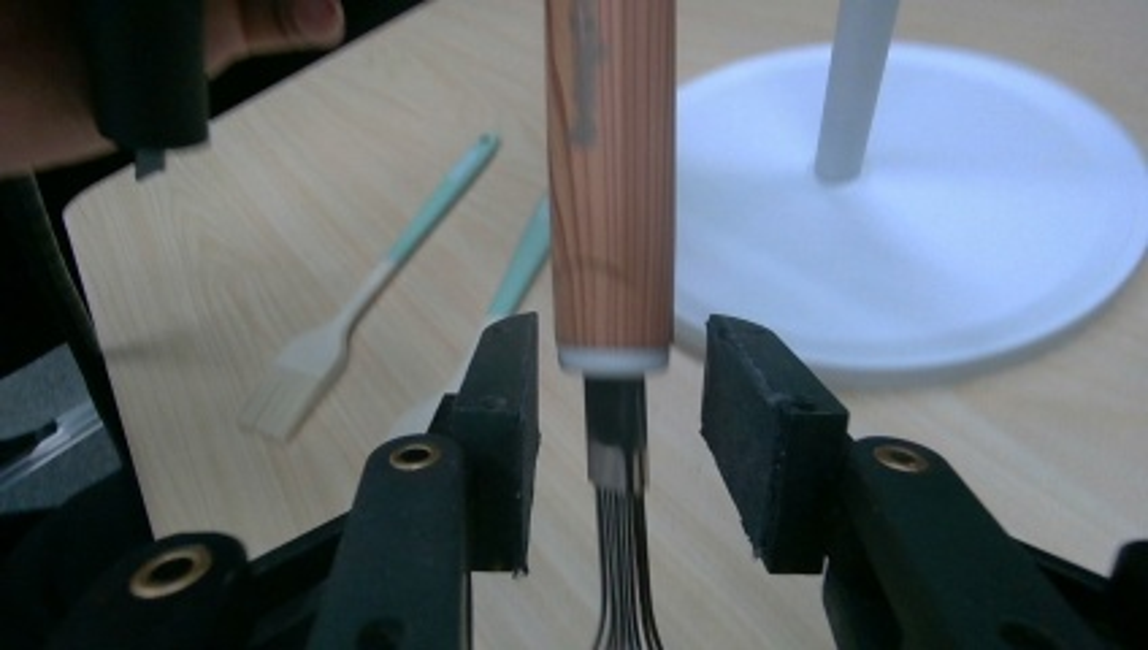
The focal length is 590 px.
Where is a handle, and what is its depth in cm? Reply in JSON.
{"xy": [607, 33], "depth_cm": 7.8}
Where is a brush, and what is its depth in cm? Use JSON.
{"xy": [310, 366], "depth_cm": 25.4}
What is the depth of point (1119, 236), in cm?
20.1
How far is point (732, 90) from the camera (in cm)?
30.6
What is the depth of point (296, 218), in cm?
34.0
